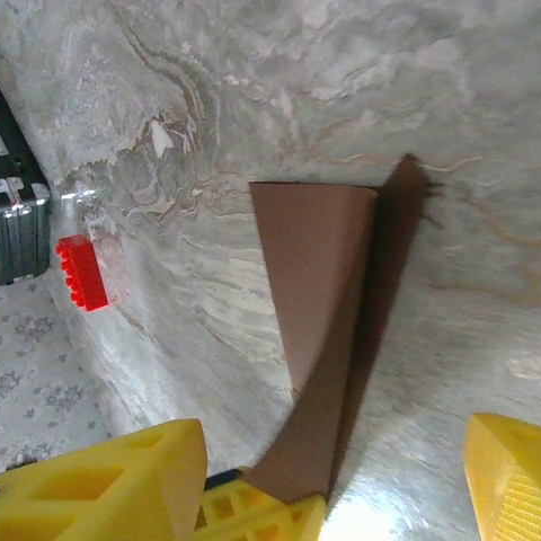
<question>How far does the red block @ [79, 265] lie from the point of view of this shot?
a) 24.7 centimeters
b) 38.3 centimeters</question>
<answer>b) 38.3 centimeters</answer>
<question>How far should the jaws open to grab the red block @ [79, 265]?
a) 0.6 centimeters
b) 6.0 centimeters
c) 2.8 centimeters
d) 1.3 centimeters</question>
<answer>c) 2.8 centimeters</answer>
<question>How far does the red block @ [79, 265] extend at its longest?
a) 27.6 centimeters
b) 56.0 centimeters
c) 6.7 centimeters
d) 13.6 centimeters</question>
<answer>c) 6.7 centimeters</answer>
